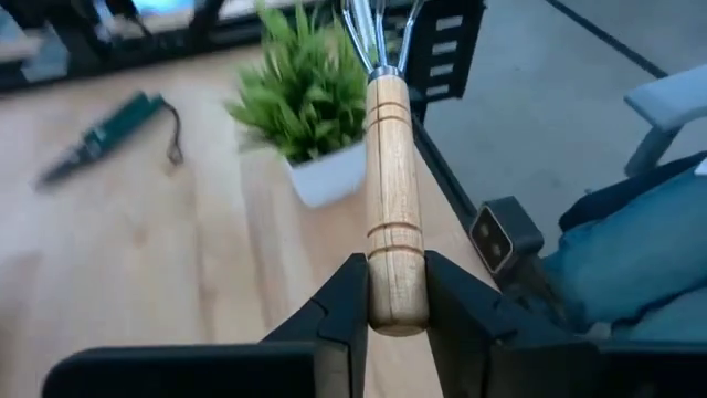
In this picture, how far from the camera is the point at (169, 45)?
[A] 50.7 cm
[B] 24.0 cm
[A]
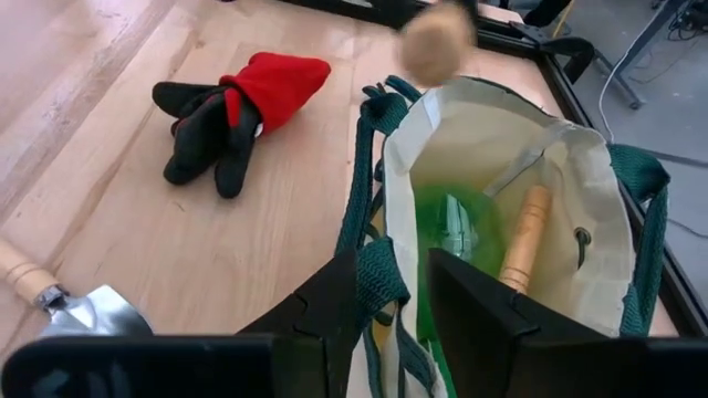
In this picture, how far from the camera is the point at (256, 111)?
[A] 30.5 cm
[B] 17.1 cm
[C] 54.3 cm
[A]
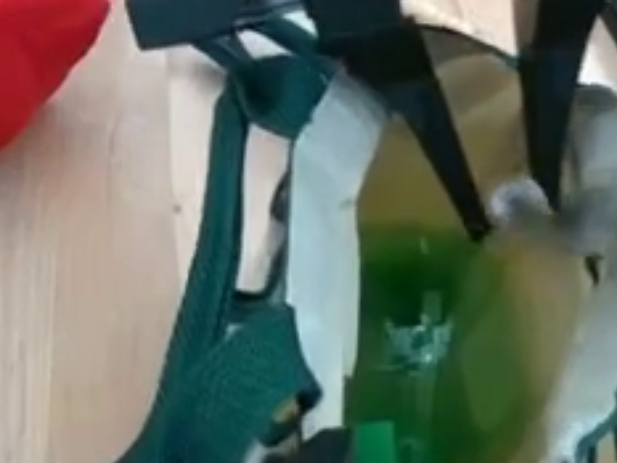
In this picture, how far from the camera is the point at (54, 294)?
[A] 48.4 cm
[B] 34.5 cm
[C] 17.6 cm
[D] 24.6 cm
[B]
